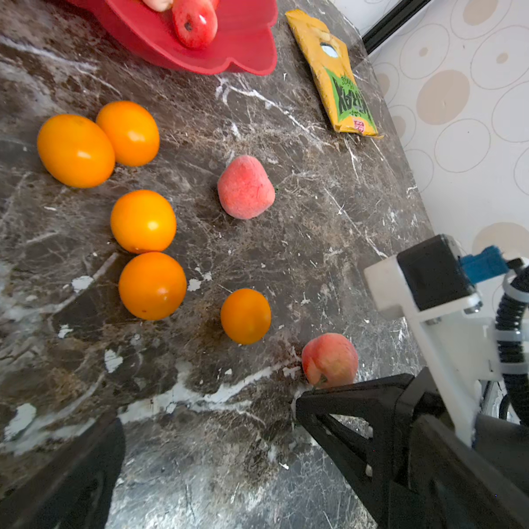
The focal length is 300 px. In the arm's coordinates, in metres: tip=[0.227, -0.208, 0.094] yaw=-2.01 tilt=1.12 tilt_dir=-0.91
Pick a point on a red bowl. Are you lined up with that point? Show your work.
Red bowl: pixel (242, 48)
Spot straight below the gripper: (152, 428)
Gap right in the picture ≈ 0.015 m
Gap up in the picture ≈ 0.272 m
Picture right, in the arm's axes = (cos(yaw), sin(yaw)) = (cos(-2.01), sin(-2.01)) = (-0.425, -0.905)
Picture up, in the arm's axes = (-sin(yaw), cos(yaw)) = (0.905, -0.425)
Move = gap right · picture right + gap up · picture up = 0.015 · (-0.425, -0.905) + 0.272 · (0.905, -0.425) = (0.240, -0.129) m
Target = tip + move = (0.227, -0.208) + (0.240, -0.129) = (0.467, -0.337) m
Distance to move = √(0.240² + (-0.129)²) = 0.272 m
Lined up (within 0.02 m)? 0.272 ≥ 0.02, so no
